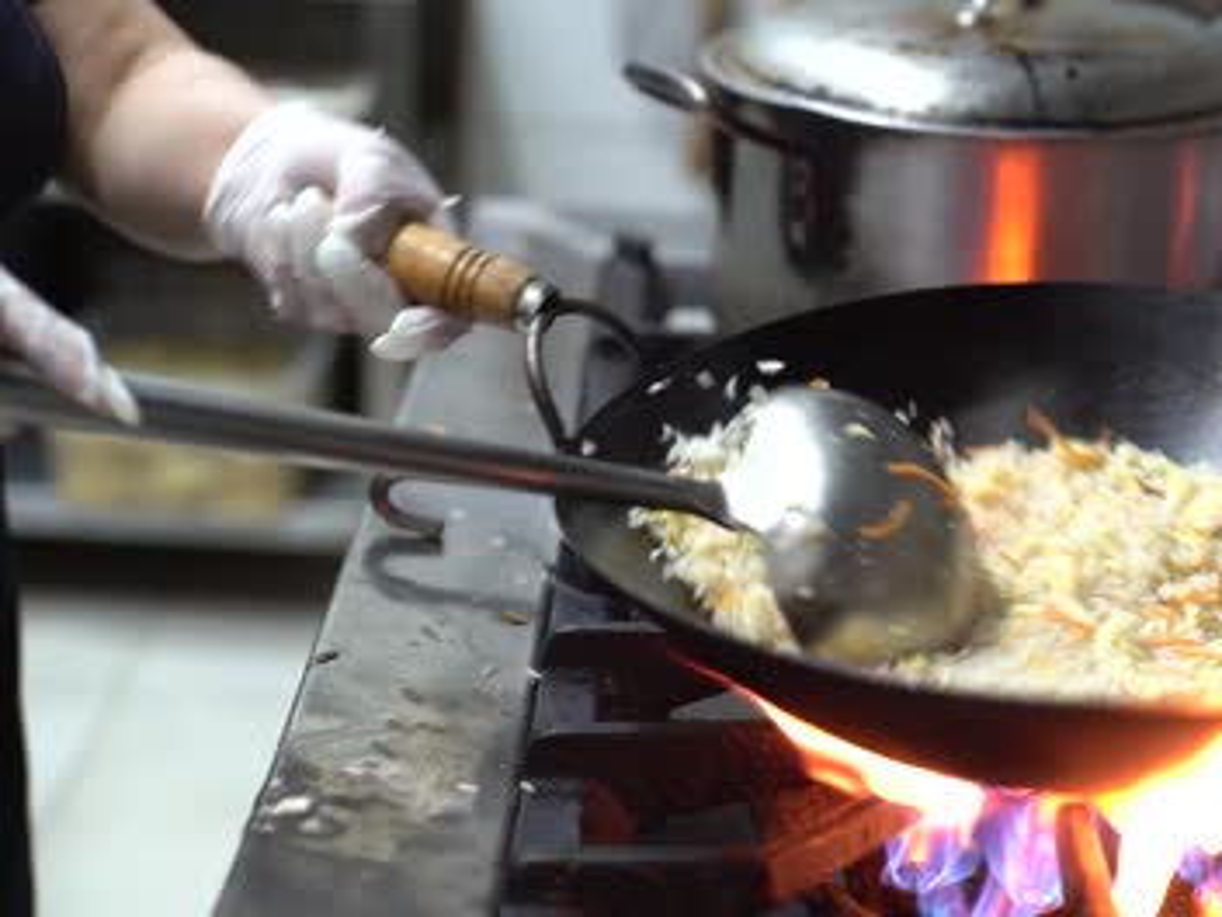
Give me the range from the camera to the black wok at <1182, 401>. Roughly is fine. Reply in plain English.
The depth is 125 centimetres.
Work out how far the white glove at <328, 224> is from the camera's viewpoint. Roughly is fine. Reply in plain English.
Roughly 121 centimetres from the viewpoint.
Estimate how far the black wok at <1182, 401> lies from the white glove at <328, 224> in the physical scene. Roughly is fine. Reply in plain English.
35 centimetres
